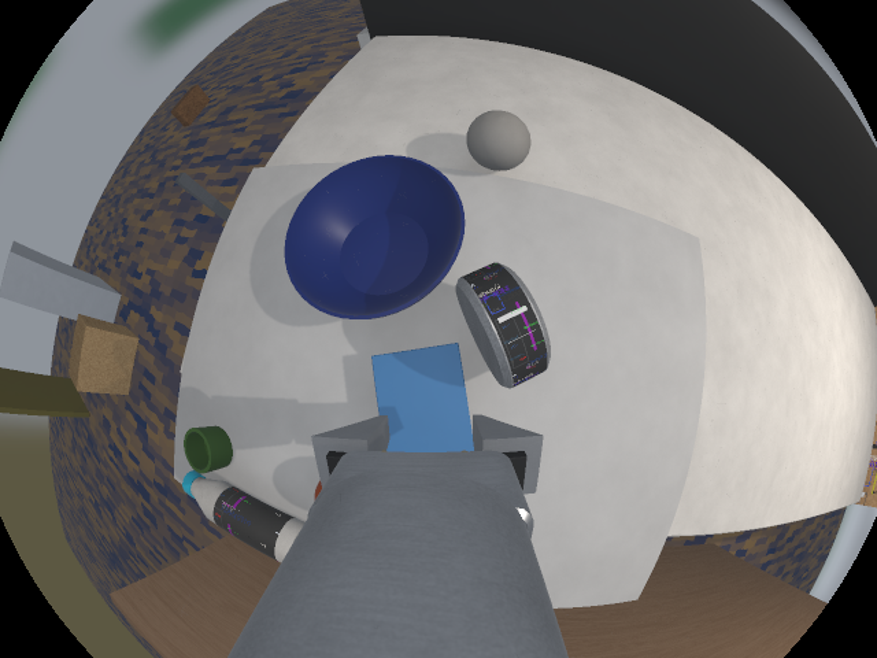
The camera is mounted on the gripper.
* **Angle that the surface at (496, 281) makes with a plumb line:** 60°
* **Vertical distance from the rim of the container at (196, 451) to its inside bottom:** 2.9 cm
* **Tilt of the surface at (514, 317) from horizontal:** 5°
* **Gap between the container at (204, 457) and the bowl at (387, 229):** 18.0 cm
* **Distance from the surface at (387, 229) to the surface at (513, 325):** 16.8 cm
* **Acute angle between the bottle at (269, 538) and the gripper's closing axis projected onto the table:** 13°
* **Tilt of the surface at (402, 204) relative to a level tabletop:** 49°
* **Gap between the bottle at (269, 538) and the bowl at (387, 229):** 18.9 cm
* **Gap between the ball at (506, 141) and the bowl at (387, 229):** 5.3 cm
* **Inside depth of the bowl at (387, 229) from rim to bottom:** 4.9 cm
